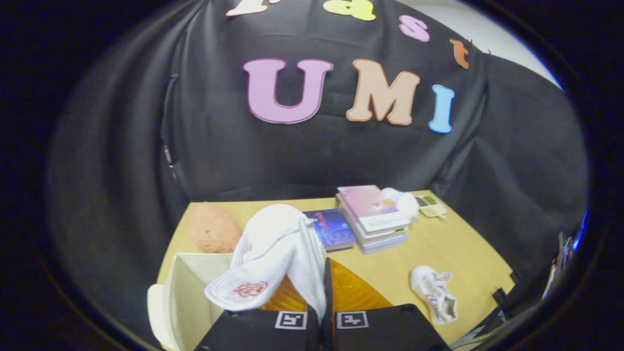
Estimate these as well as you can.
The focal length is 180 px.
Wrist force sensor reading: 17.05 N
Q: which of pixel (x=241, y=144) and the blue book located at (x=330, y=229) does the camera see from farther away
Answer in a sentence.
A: Of pixel (x=241, y=144) and the blue book located at (x=330, y=229), the camera is farther from pixel (x=241, y=144).
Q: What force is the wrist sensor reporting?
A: The wrist sensor is reporting a force of 17.05 N.
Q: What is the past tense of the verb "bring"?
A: Brought
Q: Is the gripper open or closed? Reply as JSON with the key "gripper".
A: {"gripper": "closed"}
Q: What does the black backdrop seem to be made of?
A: Fabric
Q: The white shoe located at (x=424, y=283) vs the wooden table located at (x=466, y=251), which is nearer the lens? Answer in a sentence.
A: Between the white shoe located at (x=424, y=283) and the wooden table located at (x=466, y=251), the lens is nearest to the white shoe.
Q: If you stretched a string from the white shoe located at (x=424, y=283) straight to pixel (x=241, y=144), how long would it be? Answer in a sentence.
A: Measured point to point, the white shoe located at (x=424, y=283) and pixel (x=241, y=144) are 78.9 cm apart.
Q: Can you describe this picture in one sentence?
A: A gripper holds a white cap above a table with books, a shoe and a pale bin, in front of a black backdrop with colourful letters.
